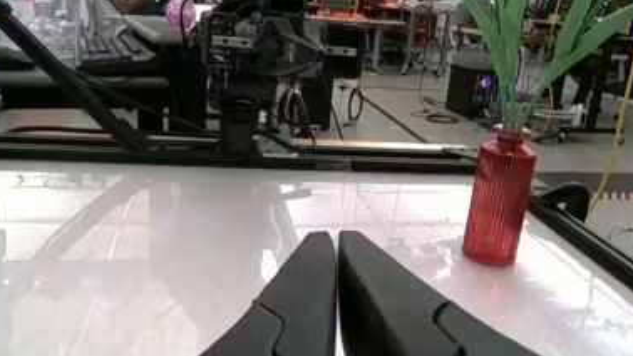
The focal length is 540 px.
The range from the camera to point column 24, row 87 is 94.5 cm.
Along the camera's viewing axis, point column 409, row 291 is 7.8 cm out.
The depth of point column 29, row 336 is 35.8 cm.
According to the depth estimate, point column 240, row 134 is 76.6 cm from the camera.
